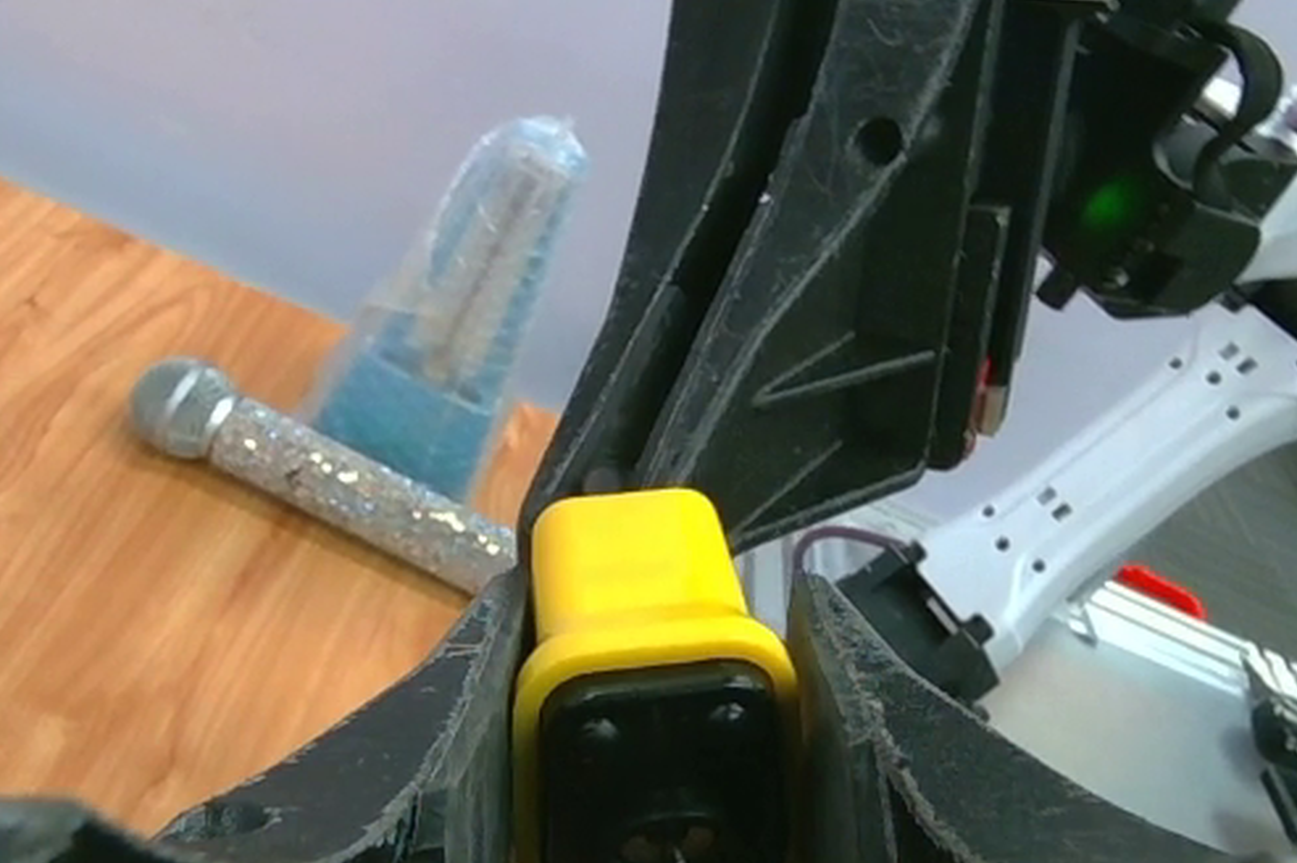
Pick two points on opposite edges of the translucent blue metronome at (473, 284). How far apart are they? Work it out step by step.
Real span ≈ 20.2 cm
Endpoints: (379, 460), (561, 122)
Span in the image = √((561 - 379)² + (460 - 122)²) = 384 px
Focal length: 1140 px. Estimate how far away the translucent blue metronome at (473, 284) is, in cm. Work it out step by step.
Distance from the camera = focal length × real span / span in the image = 1140 × 20.2 / 384 = 60.0 cm
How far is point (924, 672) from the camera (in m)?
0.501
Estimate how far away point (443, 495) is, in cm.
62.3
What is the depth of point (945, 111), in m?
0.184
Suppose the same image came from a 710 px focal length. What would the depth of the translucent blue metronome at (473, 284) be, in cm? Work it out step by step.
Distance from the camera = focal length × real span / span in the image = 710 × 20.2 / 384 = 37.3 cm
